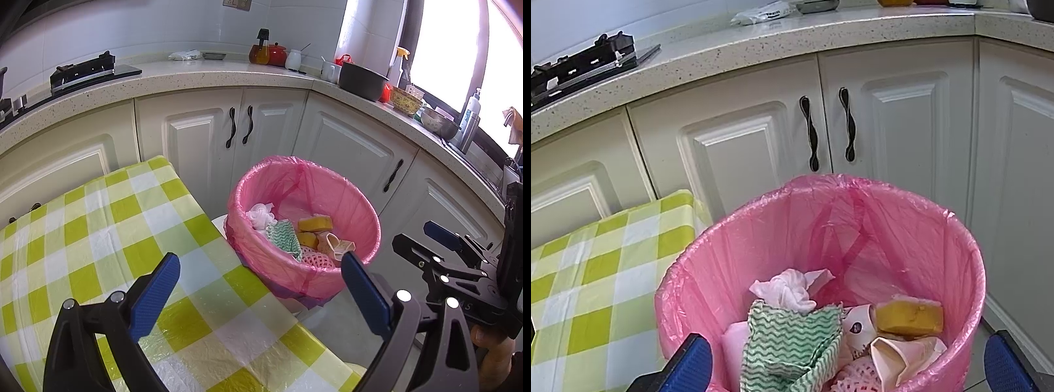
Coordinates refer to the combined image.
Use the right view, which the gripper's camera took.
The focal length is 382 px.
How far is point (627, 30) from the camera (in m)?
0.794
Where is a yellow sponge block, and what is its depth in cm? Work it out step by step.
Pixel: (908, 315)
Opposite edges: (874, 318), (943, 318)
Apparent size = 943 - 874 = 69 px
Real size ≈ 6.3 cm
Distance = focal length * real size / apparent size = 382 * 6.3 / 69 = 34.9 cm
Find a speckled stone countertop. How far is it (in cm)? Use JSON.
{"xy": [784, 34], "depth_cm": 45.9}
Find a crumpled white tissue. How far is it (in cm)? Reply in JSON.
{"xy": [787, 290], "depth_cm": 35.0}
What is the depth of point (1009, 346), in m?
0.100
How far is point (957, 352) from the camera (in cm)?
19.2
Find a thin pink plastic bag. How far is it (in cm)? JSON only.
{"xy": [846, 256], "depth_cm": 39.1}
